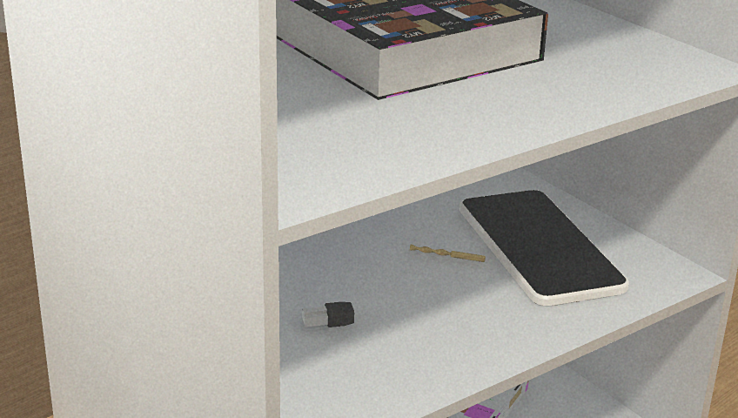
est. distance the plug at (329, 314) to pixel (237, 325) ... 6 inches.
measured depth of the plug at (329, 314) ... 30 inches.
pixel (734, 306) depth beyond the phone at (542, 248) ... 10 inches.
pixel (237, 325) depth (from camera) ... 24 inches.
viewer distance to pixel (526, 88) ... 29 inches.
